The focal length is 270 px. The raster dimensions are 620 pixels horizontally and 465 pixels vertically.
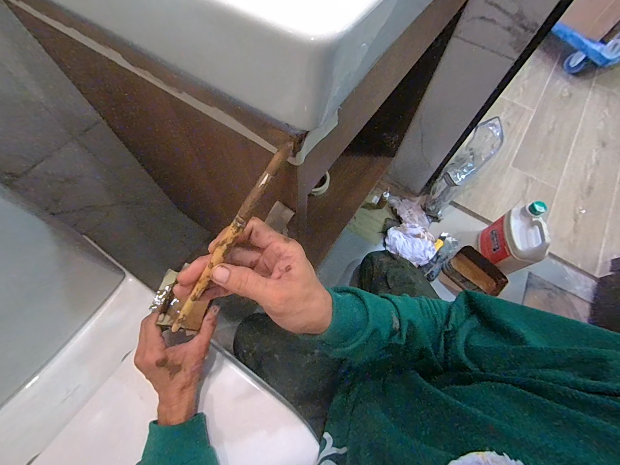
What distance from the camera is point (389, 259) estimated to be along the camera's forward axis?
32.60 inches

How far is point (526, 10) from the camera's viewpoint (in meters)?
0.54

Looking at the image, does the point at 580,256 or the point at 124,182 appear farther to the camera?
the point at 580,256

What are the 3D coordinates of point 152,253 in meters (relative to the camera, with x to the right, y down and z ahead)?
(-0.381, 0.051, 0.654)

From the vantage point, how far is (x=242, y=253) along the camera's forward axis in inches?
10.02

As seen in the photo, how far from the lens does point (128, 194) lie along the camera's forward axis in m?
0.60

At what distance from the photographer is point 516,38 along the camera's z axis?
575 millimetres

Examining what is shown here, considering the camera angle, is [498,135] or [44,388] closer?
[44,388]

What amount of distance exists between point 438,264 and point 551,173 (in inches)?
29.91

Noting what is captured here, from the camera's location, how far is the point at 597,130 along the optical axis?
1405mm

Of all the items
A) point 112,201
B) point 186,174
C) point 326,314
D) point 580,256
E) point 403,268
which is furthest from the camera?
point 580,256

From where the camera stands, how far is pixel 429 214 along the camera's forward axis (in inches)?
42.25

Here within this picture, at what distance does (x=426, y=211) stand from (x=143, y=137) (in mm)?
959

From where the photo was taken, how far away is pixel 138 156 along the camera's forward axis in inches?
22.87

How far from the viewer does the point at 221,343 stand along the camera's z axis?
0.85m

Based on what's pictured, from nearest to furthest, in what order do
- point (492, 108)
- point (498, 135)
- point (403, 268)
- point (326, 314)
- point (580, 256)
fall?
1. point (326, 314)
2. point (403, 268)
3. point (498, 135)
4. point (580, 256)
5. point (492, 108)

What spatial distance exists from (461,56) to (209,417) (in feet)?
3.00

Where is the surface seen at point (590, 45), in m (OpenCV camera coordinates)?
(1.449, -0.965, 1.399)

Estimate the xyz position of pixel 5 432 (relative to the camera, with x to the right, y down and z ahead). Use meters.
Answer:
(-0.484, 0.318, 0.430)

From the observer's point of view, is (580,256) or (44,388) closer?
(44,388)

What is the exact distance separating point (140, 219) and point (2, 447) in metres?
0.43

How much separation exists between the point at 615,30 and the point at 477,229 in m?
1.36

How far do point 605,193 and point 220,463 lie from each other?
1673mm
